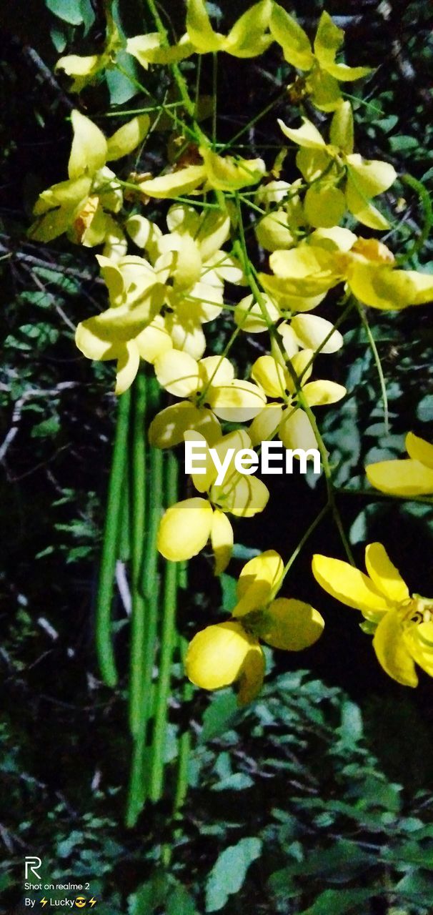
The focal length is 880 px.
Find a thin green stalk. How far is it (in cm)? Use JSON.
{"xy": [296, 382], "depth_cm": 29.4}
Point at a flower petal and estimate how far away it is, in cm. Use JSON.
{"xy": [349, 585], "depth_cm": 27.9}
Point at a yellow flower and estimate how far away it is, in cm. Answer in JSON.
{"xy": [250, 627], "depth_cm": 30.0}
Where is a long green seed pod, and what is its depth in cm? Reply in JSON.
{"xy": [111, 542], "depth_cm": 39.8}
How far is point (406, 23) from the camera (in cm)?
45.5
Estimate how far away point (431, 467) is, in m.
0.268
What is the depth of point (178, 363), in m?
0.302
